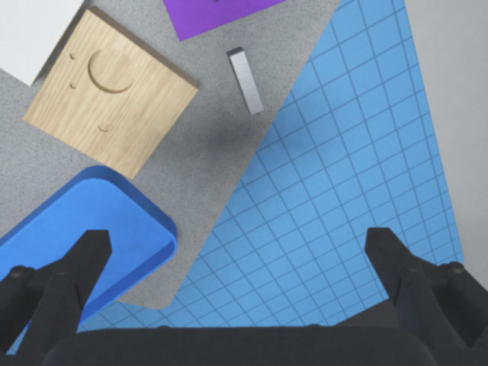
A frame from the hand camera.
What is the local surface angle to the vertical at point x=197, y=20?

90 degrees.

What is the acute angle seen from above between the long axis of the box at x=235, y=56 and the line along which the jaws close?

70 degrees.

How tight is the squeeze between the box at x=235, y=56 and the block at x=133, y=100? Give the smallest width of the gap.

32 millimetres.

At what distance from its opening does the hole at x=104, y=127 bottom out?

3 millimetres.

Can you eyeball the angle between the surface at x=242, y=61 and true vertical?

89 degrees.

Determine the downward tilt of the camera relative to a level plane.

59 degrees.

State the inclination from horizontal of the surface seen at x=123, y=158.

0 degrees.

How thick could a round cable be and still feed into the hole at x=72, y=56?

4 millimetres.

